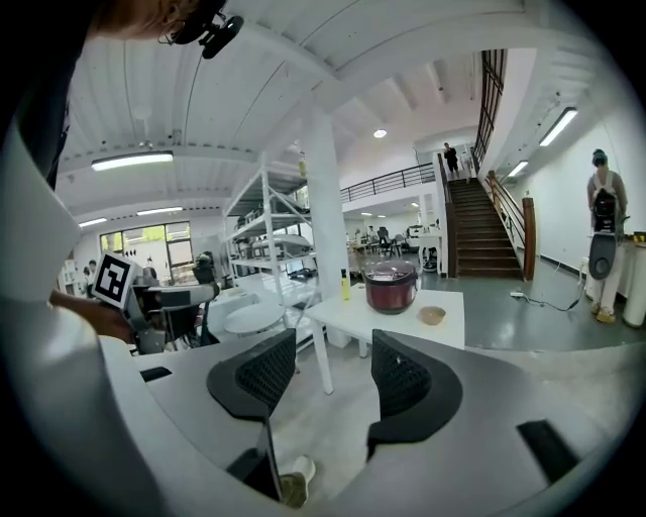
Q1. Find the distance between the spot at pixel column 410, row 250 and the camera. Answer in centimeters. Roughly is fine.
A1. 561 centimeters

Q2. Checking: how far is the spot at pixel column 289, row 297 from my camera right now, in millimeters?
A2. 1541 millimeters

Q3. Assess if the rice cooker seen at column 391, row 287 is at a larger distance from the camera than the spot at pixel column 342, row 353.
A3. no

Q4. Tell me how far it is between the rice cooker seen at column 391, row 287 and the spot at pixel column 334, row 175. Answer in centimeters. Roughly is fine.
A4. 126 centimeters

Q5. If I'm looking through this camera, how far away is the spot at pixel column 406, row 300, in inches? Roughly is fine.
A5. 26 inches

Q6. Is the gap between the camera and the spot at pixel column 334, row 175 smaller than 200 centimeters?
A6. yes

